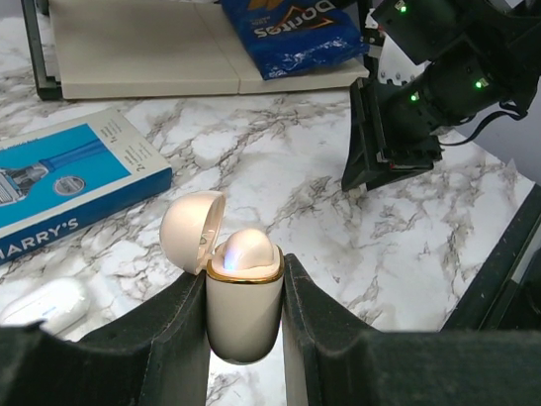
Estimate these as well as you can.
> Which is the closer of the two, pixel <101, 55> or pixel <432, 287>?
pixel <432, 287>
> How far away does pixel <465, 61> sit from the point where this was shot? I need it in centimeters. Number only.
30.2
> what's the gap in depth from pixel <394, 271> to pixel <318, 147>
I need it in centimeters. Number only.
11.4
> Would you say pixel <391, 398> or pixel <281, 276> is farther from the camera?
pixel <281, 276>
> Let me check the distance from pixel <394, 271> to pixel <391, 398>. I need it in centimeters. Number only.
41.9
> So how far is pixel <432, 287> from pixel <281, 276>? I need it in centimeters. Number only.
36.5
